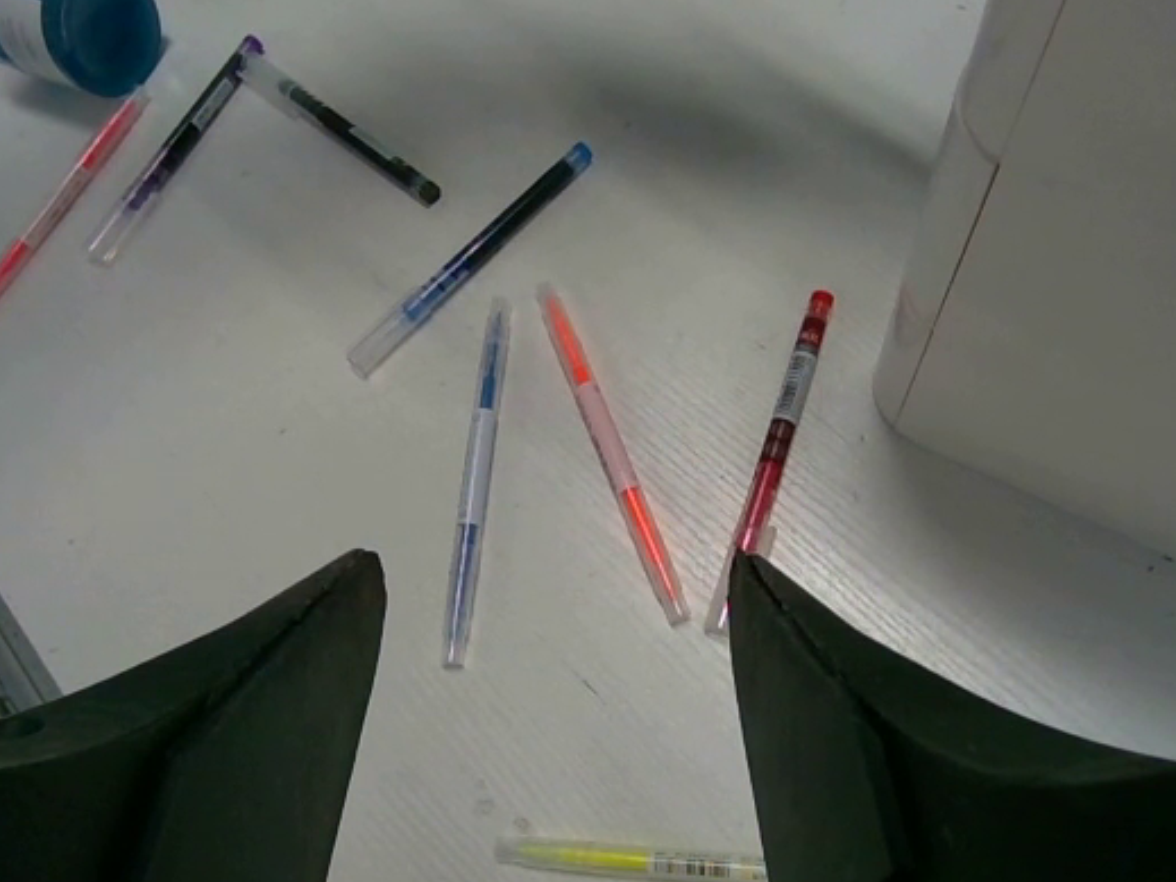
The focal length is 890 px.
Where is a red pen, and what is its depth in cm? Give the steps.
Position in the image: (787, 429)
Edge pixels: (722, 631), (831, 294)
Span in the image = sqrt((831 - 722)^2 + (631 - 294)^2) = 354 px
Actual span: about 14.0 cm
Depth = focal length * actual span / span in the image = 890 * 14.0 / 354 = 35.2 cm
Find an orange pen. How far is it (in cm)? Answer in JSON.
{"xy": [610, 452], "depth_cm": 34.6}
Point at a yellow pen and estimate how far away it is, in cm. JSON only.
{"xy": [626, 860], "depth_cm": 29.8}
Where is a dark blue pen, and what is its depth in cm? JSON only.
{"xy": [476, 259], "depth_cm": 39.0}
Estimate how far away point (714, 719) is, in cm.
31.0
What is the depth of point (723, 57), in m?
0.409
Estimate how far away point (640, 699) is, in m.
0.317
